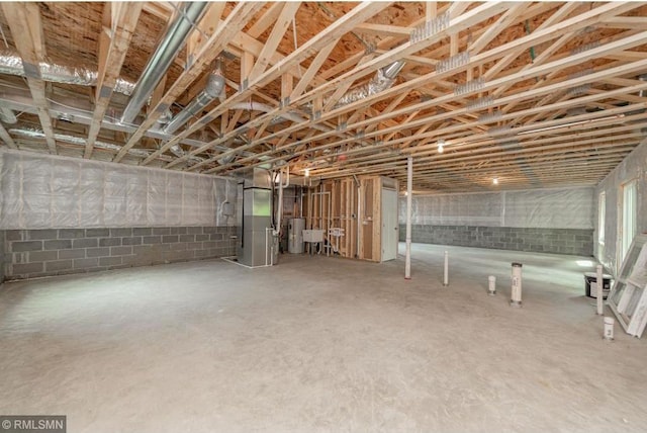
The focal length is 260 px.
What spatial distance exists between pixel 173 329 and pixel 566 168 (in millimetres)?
8460

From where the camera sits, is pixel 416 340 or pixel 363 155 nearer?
pixel 416 340

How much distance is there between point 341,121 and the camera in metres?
3.52

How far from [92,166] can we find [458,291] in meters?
7.50

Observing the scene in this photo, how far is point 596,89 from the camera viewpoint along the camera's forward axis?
284 centimetres

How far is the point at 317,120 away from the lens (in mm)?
2967

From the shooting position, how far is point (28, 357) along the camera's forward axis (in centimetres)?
216

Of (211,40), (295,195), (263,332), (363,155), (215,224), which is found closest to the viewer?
(211,40)

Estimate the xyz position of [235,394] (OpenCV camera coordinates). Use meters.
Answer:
(-0.60, 1.20, 1.74)

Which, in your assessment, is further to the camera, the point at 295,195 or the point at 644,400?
the point at 295,195

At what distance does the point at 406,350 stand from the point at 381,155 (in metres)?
3.60

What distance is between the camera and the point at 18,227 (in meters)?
4.71

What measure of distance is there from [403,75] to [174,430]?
3262 mm

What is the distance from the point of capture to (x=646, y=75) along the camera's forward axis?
245 cm

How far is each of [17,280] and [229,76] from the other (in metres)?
5.54

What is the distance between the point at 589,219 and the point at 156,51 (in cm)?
1198

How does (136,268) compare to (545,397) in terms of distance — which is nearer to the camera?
(545,397)

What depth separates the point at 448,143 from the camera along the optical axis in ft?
13.4

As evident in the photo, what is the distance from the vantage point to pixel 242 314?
3162 mm

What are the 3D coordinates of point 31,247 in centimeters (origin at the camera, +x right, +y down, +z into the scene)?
(-549, 58, 486)

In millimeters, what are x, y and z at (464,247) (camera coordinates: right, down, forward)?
(5937, 1298, 10875)

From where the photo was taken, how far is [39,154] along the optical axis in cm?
488

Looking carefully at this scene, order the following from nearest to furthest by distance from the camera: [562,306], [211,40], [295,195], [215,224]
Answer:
[211,40] < [562,306] < [215,224] < [295,195]
